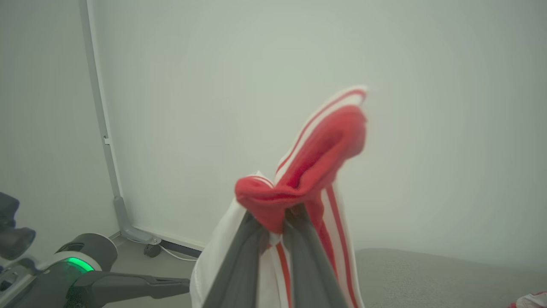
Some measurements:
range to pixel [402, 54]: 475 millimetres
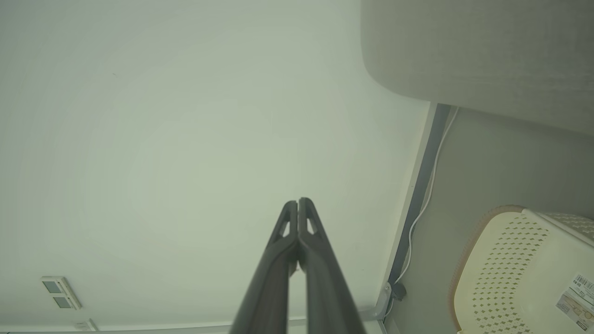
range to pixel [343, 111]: 616 millimetres
